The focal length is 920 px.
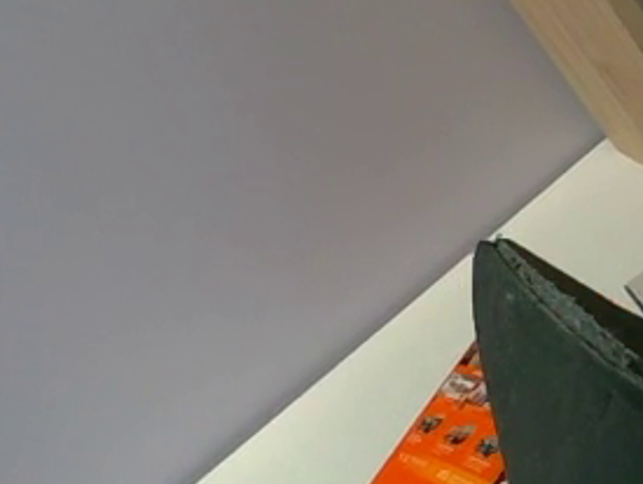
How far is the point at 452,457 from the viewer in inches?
24.69

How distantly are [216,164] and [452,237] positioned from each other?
0.225 m

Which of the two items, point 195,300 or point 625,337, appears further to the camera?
point 195,300

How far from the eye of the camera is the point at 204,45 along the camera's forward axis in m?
0.718

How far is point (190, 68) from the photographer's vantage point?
0.722 meters

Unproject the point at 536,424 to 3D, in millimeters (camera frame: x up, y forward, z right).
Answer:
(-23, 120, 27)

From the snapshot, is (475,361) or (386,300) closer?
(475,361)

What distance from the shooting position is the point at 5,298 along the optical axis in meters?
0.755

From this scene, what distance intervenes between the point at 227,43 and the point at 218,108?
54 millimetres

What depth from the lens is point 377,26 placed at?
747 millimetres

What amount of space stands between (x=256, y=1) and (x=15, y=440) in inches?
16.97

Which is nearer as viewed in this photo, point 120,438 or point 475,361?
point 475,361

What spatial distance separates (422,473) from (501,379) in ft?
1.694

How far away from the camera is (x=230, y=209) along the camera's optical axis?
774 millimetres

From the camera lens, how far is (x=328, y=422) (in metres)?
0.791

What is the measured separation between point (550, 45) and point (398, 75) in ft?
0.407

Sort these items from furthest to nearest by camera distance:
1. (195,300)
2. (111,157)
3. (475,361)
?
1. (195,300)
2. (111,157)
3. (475,361)

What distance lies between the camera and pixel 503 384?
13.5 cm

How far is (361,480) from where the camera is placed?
27.96 inches

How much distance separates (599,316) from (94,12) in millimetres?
642

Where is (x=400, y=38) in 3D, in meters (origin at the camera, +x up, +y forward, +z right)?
(0.169, 0.755, 0.065)

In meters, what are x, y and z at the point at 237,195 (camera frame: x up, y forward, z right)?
(0.040, 0.771, -0.071)

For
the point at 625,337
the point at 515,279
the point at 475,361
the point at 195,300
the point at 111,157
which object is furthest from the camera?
the point at 195,300
